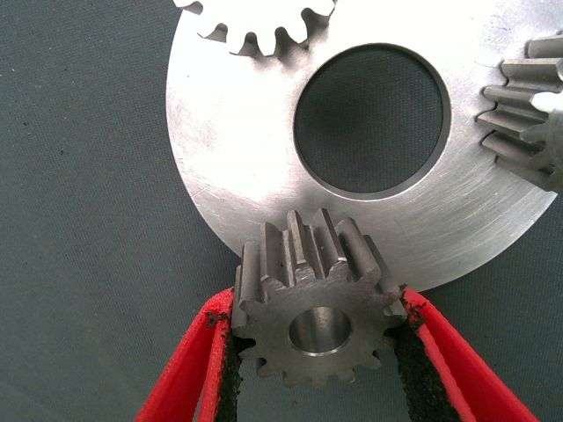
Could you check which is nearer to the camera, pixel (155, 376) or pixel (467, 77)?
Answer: Pixel (467, 77).
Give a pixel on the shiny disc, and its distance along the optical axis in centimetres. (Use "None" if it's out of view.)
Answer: (230, 167), 11.9 centimeters
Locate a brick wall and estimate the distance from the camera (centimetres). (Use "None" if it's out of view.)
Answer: None
